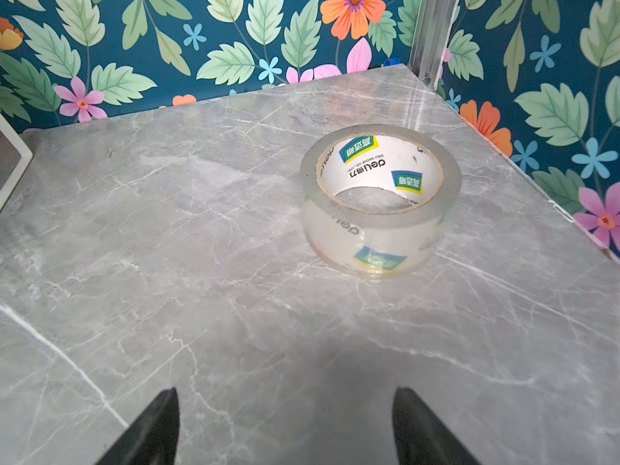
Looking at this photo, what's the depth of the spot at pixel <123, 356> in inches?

7.1 inches.

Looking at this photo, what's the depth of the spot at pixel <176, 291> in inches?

I'd say 8.2 inches.

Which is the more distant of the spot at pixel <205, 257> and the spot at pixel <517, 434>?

It would be the spot at pixel <205, 257>.

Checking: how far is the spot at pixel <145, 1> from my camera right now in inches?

I'd say 13.1 inches.

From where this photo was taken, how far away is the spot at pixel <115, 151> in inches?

It's about 12.6 inches away.

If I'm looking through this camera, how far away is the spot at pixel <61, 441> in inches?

2.5 inches or so.

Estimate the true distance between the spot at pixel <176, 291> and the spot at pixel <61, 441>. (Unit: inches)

That's roughly 5.9 inches.

